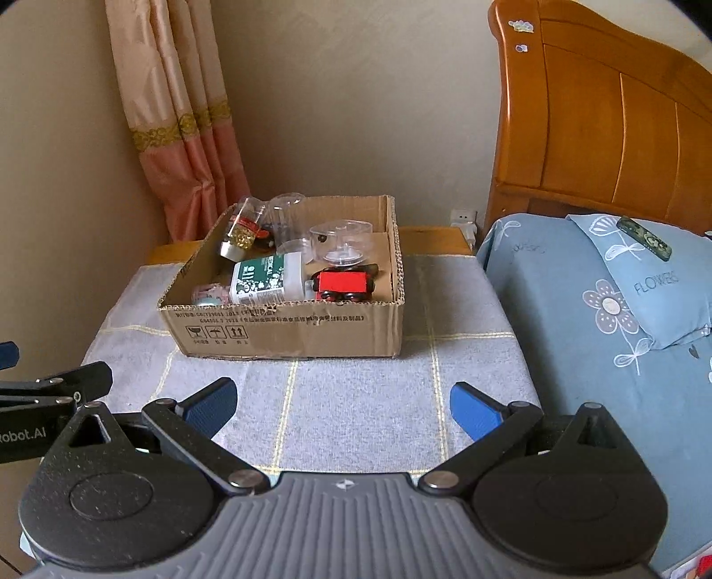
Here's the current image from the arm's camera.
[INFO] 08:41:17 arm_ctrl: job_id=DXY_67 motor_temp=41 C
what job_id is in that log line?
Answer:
DXY_67
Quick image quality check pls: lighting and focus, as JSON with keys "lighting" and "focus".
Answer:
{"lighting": "adequate indoor light", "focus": "mostly sharp"}
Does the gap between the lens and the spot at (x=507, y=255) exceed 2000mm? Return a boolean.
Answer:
False
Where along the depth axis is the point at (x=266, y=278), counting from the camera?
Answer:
~354mm
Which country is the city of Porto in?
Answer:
Portugal
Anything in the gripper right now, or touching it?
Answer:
No, the grippers look empty and aren't holding anything.
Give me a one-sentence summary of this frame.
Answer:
A robot with two dark grippers faces a cloth-covered table with an open cardboard box of containers and a red and black toy-like item, next to a bed with blue bedding and a wooden headboard.
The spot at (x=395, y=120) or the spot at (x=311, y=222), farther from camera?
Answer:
The spot at (x=395, y=120)
